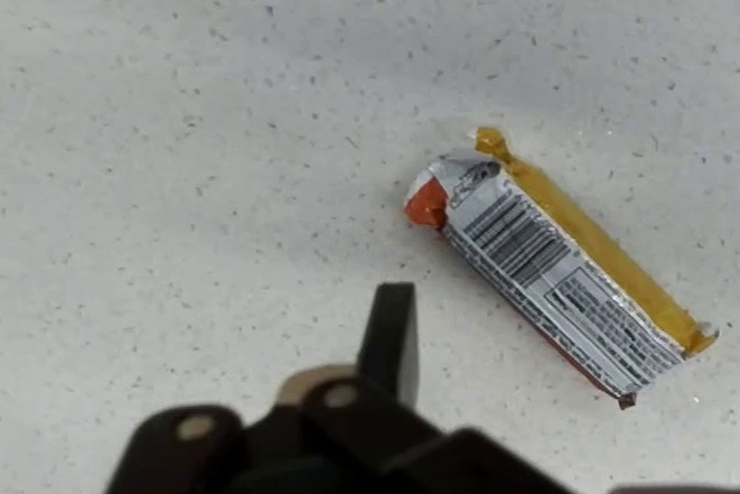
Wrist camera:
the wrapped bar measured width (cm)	4
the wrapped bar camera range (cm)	29
